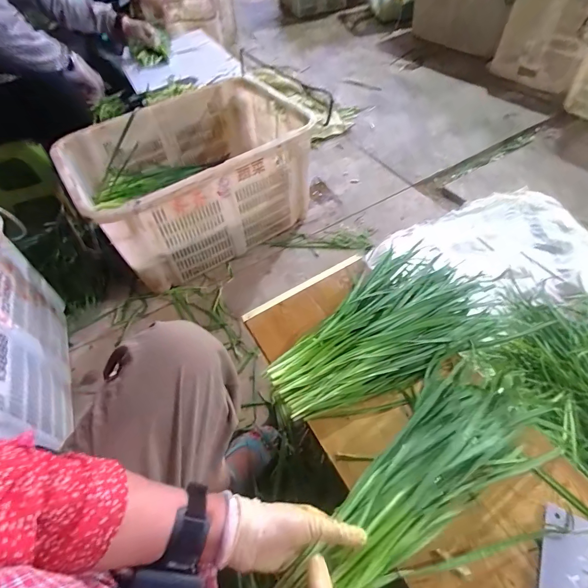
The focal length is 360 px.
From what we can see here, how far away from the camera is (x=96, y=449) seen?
400 mm

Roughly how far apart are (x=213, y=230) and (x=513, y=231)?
97.0 cm

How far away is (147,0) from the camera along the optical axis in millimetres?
2050

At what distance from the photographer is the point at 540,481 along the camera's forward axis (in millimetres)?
530

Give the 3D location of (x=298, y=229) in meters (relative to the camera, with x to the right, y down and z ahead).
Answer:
(0.016, -0.238, 1.312)

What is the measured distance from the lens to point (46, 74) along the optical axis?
3.653 feet

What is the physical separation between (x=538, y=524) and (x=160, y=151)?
1.387 metres

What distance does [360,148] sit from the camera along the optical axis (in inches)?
63.17

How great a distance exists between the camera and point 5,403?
665 mm

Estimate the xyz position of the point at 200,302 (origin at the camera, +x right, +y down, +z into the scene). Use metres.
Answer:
(-0.289, 0.027, 1.112)

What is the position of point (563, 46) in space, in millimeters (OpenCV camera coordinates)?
(1270, -1166, 1687)

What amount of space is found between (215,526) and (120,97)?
1.587 m

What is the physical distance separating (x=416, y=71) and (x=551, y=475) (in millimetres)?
2214

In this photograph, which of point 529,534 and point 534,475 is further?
point 534,475

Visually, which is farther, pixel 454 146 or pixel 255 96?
pixel 454 146

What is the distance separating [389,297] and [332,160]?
1.055m

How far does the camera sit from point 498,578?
471mm

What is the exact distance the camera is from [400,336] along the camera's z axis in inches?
25.20

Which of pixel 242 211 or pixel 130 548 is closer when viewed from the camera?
pixel 130 548

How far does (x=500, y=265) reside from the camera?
3.644 ft

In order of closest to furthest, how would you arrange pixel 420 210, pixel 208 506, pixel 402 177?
pixel 208 506 < pixel 420 210 < pixel 402 177

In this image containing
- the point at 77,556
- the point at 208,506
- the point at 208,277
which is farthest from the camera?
the point at 208,277

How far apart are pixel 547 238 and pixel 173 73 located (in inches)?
60.44
